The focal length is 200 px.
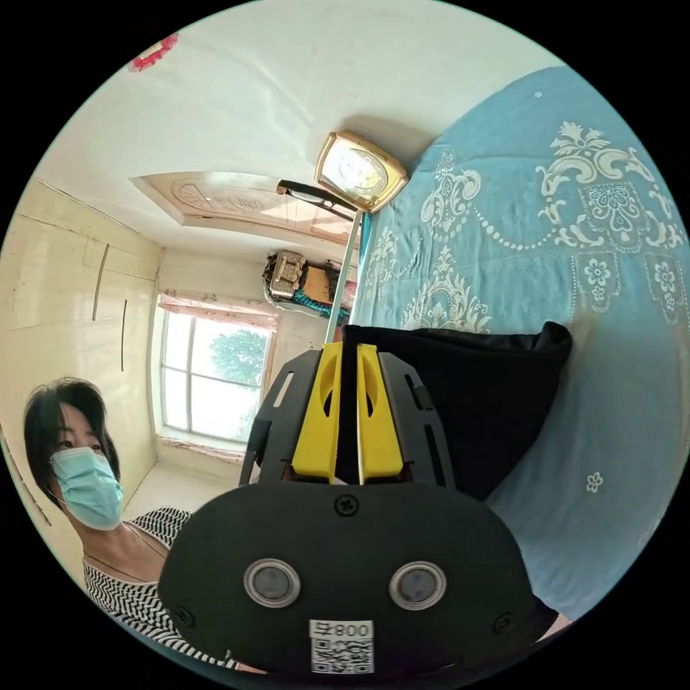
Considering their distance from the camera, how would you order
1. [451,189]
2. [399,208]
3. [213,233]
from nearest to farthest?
[451,189] → [399,208] → [213,233]

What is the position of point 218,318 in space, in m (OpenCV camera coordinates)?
(-1.994, -0.486, 2.824)

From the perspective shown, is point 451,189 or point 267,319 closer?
point 451,189

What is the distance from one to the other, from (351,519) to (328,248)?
7.731 ft

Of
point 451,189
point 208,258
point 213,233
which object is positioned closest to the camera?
point 451,189

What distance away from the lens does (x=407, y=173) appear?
24.52 inches

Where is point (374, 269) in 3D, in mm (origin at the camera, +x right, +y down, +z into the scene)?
(134, -362, 864)

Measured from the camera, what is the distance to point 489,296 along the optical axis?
304mm

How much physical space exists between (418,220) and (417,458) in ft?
2.346

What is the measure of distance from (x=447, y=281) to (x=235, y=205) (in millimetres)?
1929

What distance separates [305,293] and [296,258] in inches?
17.83

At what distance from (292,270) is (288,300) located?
44.9 centimetres

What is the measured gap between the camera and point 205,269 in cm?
266.2

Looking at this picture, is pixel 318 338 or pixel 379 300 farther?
pixel 318 338

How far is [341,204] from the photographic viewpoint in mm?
1083

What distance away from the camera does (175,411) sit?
3.148m

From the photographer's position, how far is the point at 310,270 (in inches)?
95.91

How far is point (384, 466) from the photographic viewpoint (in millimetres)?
60

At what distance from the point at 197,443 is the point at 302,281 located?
12.015 ft

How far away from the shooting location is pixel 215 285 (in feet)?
9.049

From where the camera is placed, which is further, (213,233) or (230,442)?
(230,442)

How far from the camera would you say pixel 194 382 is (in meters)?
3.182

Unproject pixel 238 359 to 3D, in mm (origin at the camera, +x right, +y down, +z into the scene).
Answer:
(-1869, 169, 3291)
